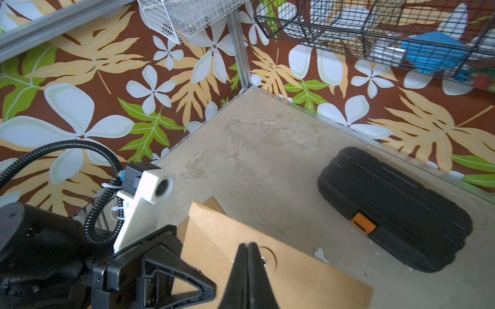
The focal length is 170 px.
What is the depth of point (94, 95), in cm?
47.7
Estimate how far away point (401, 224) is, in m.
0.334
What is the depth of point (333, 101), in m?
0.566
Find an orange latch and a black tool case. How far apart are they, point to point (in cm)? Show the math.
Orange latch: at (361, 222), depth ≈ 36.7 cm
Black tool case: at (423, 228), depth ≈ 32.4 cm
Gap in the image plane ≈ 8.7 cm
Depth gap = 36.7 - 32.4 = 4.3 cm
Total distance = √(gap in the image plane² + depth gap²) = √(8.7² + 4.3²) = 9.7 cm
